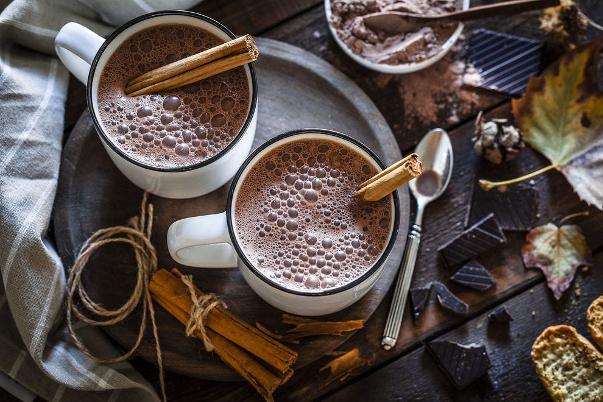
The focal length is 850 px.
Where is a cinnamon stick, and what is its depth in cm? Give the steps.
Pixel: (225, 323)
Edges: (151, 278), (290, 364)
Size in the image = √((290 − 151)² + (364 − 278)²) = 163 px
Physical size ≈ 9.0 cm
Distance = focal length × physical size ÷ size in the image = 850 × 9.0 ÷ 163 = 46.9 cm
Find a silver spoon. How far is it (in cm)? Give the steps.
Pixel: (423, 194)
Edges: (387, 349), (441, 130)
Size in the image = √((441 − 387)² + (349 − 130)²) = 226 px
Physical size ≈ 13.5 cm
Distance = focal length × physical size ÷ size in the image = 850 × 13.5 ÷ 226 = 50.8 cm
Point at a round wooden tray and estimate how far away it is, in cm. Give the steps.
Pixel: (122, 199)
Edges: (90, 294), (370, 102)
Size in the image = √((370 − 90)² + (294 − 102)²) = 340 px
Physical size ≈ 19.6 cm
Distance = focal length × physical size ÷ size in the image = 850 × 19.6 ÷ 340 = 49.0 cm
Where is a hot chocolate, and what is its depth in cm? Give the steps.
Pixel: (310, 215)
Edges: (259, 159), (364, 272)
Size in the image = √((364 − 259)² + (272 − 159)²) = 154 px
Physical size ≈ 8.1 cm
Distance = focal length × physical size ÷ size in the image = 850 × 8.1 ÷ 154 = 44.7 cm
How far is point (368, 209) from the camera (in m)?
0.446
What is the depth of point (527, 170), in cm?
52.4
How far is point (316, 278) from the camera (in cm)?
43.8
